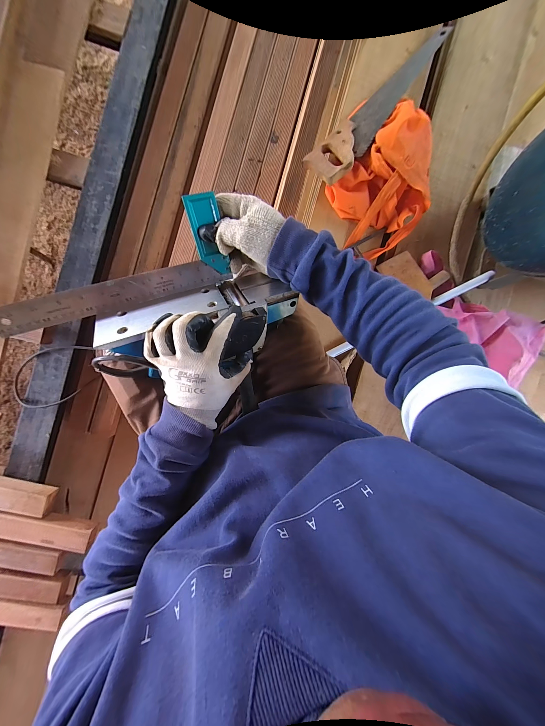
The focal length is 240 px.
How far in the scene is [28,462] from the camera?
0.745 metres

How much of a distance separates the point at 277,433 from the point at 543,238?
0.581 m

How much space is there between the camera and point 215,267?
0.347m

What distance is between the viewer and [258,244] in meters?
0.297

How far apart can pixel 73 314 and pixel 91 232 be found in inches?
25.11

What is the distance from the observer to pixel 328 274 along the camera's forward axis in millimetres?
298

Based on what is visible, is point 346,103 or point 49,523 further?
point 49,523

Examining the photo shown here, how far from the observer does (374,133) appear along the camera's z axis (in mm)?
531

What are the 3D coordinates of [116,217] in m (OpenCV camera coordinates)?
(-0.562, -0.524, 0.848)

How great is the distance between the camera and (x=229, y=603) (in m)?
0.158

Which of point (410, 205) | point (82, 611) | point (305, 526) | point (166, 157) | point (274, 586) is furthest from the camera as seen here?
point (166, 157)

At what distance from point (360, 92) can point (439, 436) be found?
2.679 ft

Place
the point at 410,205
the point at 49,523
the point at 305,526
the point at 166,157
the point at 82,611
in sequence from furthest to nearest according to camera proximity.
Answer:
the point at 166,157 > the point at 49,523 > the point at 410,205 > the point at 82,611 > the point at 305,526

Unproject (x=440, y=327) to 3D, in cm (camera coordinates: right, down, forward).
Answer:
(18.9, -4.0, 26.5)

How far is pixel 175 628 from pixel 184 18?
1613 millimetres

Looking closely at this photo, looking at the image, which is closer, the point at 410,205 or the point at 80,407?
the point at 410,205

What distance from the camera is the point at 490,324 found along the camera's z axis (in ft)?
1.771

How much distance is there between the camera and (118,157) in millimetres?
752

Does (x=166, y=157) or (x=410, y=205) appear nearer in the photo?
(x=410, y=205)

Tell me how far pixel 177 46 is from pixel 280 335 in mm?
1213

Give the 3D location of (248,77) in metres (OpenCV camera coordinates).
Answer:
(-0.085, -1.021, 0.843)

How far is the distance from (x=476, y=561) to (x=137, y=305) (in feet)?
1.376

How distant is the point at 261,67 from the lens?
0.851 metres
